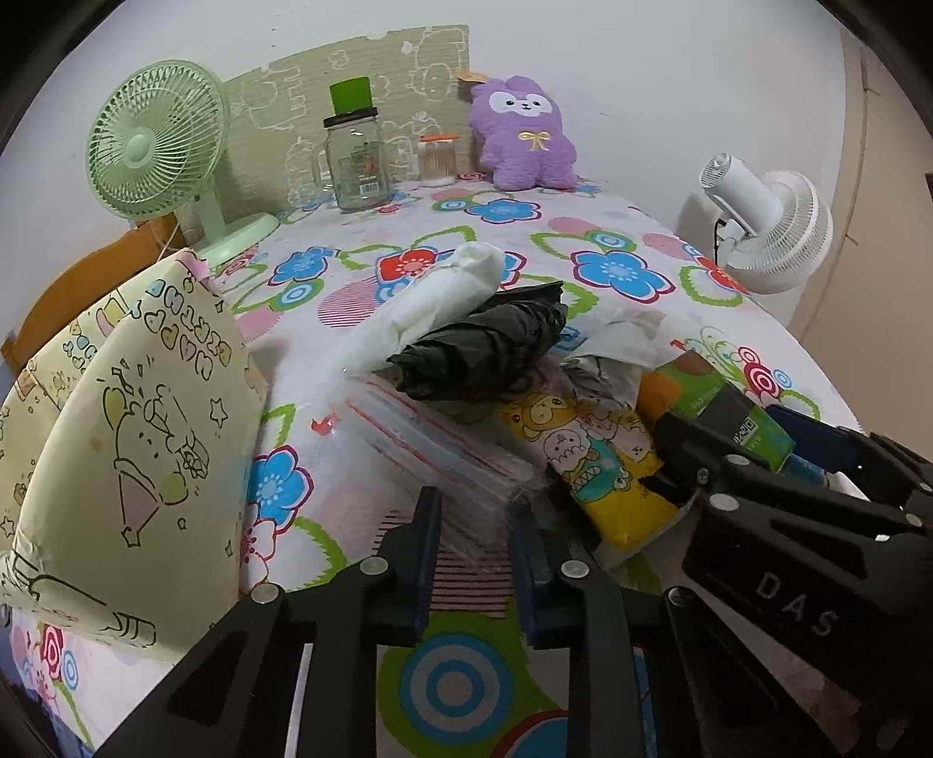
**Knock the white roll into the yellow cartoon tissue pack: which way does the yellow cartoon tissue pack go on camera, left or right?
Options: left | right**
right

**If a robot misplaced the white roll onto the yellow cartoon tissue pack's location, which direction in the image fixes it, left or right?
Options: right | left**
left

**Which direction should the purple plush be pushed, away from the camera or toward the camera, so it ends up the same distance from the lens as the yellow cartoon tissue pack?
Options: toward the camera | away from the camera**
toward the camera

